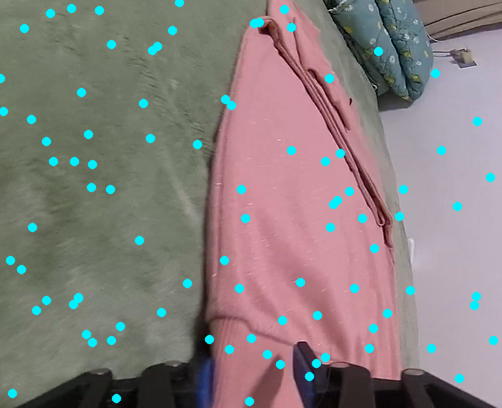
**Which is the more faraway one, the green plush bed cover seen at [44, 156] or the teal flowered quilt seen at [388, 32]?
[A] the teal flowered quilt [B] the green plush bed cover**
[A]

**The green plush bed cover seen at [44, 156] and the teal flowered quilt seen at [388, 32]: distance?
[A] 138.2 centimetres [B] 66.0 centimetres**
[A]

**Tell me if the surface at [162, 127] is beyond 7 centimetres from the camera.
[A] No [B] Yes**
[B]

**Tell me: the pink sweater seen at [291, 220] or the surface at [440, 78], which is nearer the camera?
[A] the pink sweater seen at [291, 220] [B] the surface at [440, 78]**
[A]

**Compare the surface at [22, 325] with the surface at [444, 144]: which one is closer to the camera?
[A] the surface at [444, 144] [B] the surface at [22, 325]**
[B]

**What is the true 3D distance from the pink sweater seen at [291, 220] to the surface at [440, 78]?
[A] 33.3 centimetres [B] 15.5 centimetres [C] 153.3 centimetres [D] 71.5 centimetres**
[C]

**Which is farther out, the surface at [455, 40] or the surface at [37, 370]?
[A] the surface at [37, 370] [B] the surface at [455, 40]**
[B]

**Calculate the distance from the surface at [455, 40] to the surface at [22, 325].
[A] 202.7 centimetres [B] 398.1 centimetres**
[A]

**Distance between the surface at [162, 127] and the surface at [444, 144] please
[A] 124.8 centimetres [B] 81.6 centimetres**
[A]

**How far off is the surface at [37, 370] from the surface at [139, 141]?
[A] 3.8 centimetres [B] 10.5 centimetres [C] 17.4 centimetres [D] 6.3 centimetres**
[B]

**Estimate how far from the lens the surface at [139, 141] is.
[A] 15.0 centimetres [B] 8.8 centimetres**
[A]

